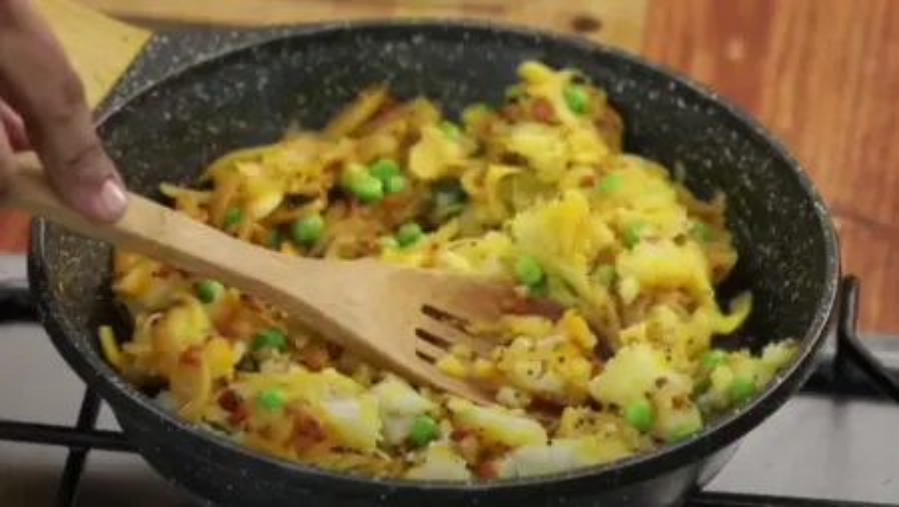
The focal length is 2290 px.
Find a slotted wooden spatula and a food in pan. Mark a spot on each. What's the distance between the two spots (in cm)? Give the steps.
Slotted wooden spatula: pixel (298, 282), depth ≈ 77.7 cm
Food in pan: pixel (460, 218), depth ≈ 85.4 cm
Offset in the image plane ≈ 6.0 cm
Depth offset = 85.4 - 77.7 = 7.7 cm
Straight-line distance = sqrt(offset in the image plane^2 + depth offset^2) = sqrt(6.0^2 + 7.7^2) = 9.8 cm
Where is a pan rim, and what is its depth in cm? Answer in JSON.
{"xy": [520, 486], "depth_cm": 67.4}
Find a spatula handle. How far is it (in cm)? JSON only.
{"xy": [144, 230], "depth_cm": 74.8}
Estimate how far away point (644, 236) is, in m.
0.815
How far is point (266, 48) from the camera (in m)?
0.855
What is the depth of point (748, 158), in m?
0.829
